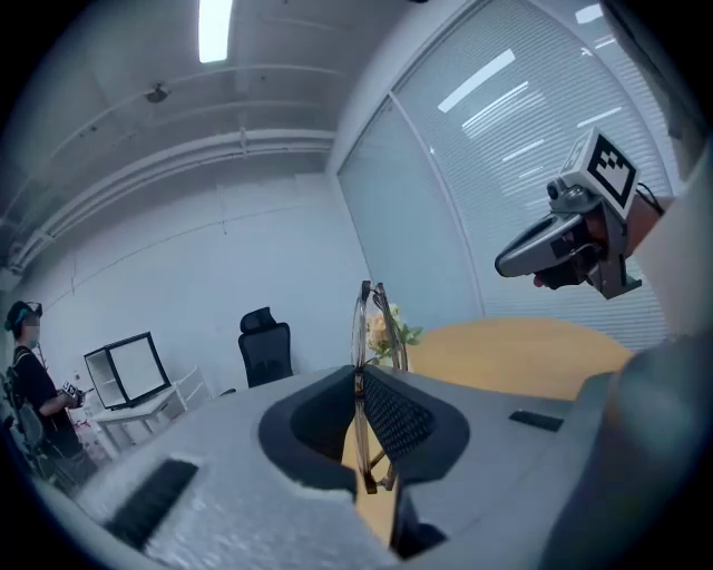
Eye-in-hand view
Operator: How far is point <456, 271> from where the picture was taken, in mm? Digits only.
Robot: 982
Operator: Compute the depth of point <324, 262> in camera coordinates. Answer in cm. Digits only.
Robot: 186.6
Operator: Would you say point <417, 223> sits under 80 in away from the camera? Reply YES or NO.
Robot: YES
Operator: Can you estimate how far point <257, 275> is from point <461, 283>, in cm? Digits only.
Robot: 178.5
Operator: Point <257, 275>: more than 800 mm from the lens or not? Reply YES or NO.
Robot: YES
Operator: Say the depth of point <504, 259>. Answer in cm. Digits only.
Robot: 14.3
